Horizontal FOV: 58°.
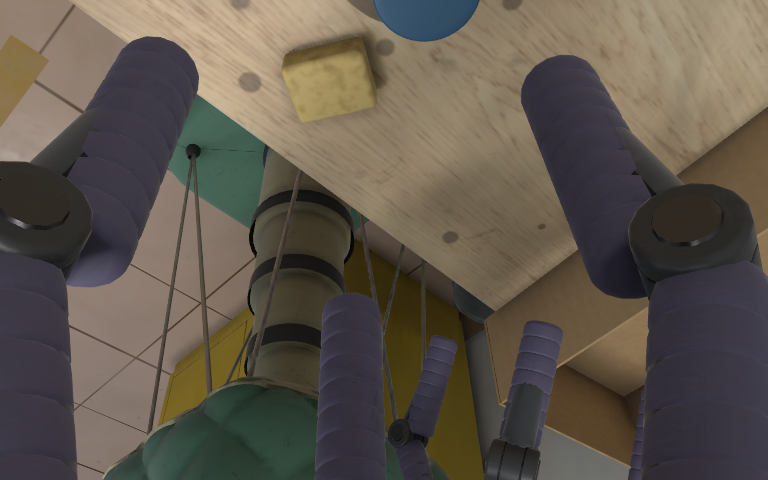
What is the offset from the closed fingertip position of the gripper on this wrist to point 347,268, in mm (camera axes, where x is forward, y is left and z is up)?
(1495, 82, -75)

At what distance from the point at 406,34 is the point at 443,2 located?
15 millimetres

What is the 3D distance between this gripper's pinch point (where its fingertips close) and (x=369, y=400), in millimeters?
41

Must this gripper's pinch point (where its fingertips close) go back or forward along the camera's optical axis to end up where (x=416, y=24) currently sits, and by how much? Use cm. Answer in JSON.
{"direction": "forward", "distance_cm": 8.5}

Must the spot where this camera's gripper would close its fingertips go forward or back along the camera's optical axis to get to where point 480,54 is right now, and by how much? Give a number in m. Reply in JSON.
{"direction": "forward", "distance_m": 0.291}

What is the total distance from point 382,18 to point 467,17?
0.087ft

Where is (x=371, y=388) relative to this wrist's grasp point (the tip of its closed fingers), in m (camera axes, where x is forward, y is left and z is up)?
(0.012, -0.002, -0.038)

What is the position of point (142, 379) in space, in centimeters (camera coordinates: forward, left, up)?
(210.7, 74.1, -42.8)

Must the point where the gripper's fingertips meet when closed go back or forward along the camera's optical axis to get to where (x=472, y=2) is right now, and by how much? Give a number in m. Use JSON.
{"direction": "forward", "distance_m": 0.081}

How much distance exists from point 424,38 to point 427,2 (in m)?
0.01

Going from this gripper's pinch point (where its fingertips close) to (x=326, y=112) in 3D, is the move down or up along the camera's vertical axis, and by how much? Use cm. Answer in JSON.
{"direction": "up", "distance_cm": 7.0}

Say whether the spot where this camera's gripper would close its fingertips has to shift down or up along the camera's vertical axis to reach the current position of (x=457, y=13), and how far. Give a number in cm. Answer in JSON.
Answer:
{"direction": "up", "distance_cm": 6.3}

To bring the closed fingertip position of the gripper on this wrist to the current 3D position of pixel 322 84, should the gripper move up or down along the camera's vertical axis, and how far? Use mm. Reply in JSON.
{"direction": "up", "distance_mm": 84}

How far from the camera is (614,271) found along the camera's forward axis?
8.9 cm

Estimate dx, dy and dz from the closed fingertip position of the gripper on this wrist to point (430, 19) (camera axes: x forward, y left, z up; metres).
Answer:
(0.084, -0.019, 0.061)

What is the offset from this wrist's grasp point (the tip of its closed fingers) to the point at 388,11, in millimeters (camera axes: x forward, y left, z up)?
(82, -6, 63)

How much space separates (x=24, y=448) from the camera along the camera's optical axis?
6.1cm

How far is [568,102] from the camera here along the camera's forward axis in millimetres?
109

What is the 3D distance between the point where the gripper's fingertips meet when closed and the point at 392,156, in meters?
0.34

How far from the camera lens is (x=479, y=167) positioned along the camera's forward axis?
18.85 inches
